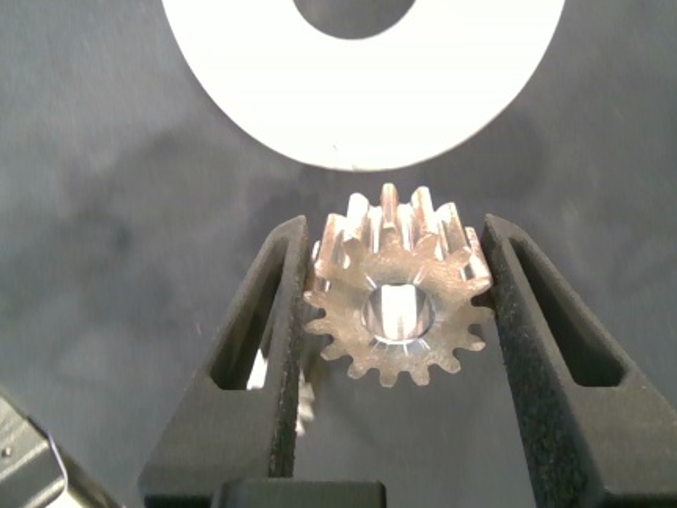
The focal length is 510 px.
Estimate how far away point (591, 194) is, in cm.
20.0
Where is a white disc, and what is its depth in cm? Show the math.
Position in the image: (368, 104)
Opposite edges: (193, 72), (533, 72)
Span in the image = 533 − 193 = 340 px
Physical span ≈ 12.3 cm
Depth = focal length × physical span / span in the image = 510 × 12.3 / 340 = 18.4 cm
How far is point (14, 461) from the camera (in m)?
0.35
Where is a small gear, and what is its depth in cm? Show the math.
Position in the image: (399, 277)
Opposite edges: (310, 285), (490, 285)
Span in the image = 490 − 310 = 180 px
Physical span ≈ 3.7 cm
Depth = focal length × physical span / span in the image = 510 × 3.7 / 180 = 10.5 cm
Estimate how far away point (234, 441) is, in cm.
6.9
